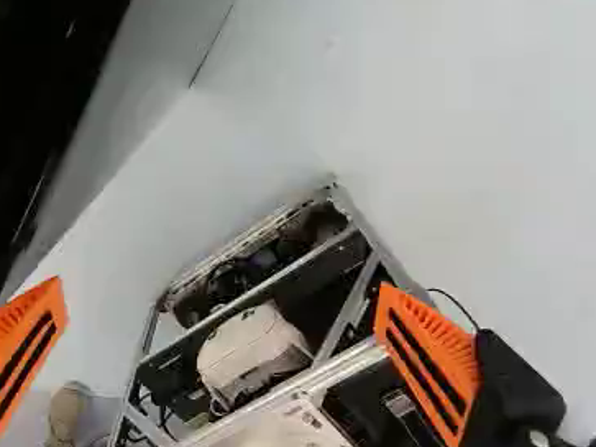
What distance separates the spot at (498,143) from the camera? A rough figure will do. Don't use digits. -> One hundred centimetres.
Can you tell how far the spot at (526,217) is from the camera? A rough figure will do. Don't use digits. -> One hundred ten centimetres.
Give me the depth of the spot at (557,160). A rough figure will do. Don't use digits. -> One hundred five centimetres.
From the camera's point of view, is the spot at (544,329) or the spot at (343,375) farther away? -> The spot at (544,329).
